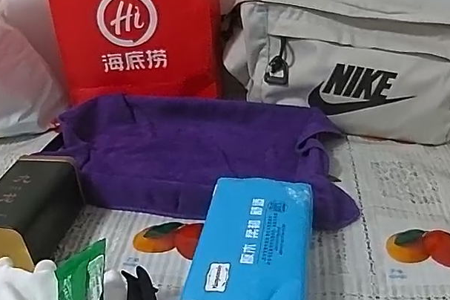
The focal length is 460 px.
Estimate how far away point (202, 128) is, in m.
0.617
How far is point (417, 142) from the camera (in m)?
0.577
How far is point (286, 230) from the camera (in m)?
0.360
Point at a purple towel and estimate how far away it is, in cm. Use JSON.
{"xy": [198, 150], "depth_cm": 57.3}
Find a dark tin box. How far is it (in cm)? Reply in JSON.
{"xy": [24, 213], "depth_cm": 39.7}
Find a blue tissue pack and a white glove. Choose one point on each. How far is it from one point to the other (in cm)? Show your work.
Blue tissue pack: pixel (253, 254), depth ≈ 33.9 cm
White glove: pixel (16, 298), depth ≈ 31.8 cm
Gap across the image ≈ 18.1 cm
Depth gap = 33.9 − 31.8 = 2.1 cm
Total distance = √(gap across the image² + depth gap²) = √(18.1² + 2.1²) = 18.2 cm
